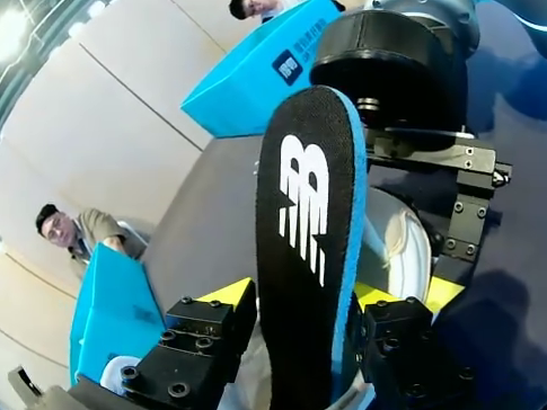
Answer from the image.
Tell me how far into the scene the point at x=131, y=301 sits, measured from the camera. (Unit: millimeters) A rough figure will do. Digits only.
356
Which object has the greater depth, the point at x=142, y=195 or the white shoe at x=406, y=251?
point at x=142, y=195
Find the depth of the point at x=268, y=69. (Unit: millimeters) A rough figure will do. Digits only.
360
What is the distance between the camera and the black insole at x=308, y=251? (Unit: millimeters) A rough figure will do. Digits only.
91
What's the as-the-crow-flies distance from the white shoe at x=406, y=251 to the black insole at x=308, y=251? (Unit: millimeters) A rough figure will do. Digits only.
43
